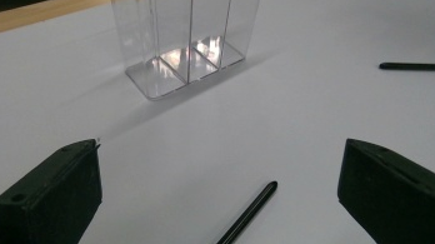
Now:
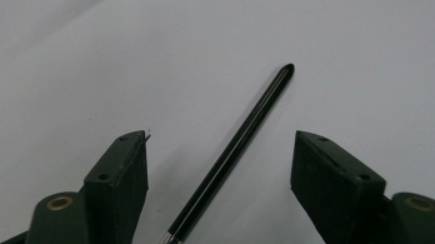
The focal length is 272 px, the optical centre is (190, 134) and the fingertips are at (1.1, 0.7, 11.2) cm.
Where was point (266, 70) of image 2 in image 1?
[258, 183]
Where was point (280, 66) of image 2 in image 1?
[267, 182]
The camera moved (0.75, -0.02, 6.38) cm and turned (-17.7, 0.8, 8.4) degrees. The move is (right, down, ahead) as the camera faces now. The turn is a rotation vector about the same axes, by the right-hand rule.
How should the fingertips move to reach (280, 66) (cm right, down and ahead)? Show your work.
Same point in image 1: (267, 182)
Lens distortion: small
With the camera's turn undone = (267, 182) rotated by (17.7, -0.8, -8.4) degrees = (263, 86)
Parallax in y = 86 - 66 = 20 px
Pixels from centre = 86 - 134 = -48 px
Depth = (focal length * move down - pixels from centre * move ahead) / parallax = (272 * (-0.02) - (-48) * 6.38) / 20 = (-5.44 - (-306.24)) / 20 = 300.8 / 20 = 15.0 cm
Right of the camera = (x - centre x) * depth / focal length = (280 - 190) * 15.0 / 272 = 5.0 cm
Down from the camera = (y - centre y) * depth / focal length = (66 - 134) * 15.0 / 272 = -3.8 cm
From the fingertips = (right, down, depth) - fingertips = (5.0, -3.8, 15.0) - (1.1, 0.7, 11.2) = (3.9, -4.5, 3.8) cm
Would closing now pinch that exact spot? no
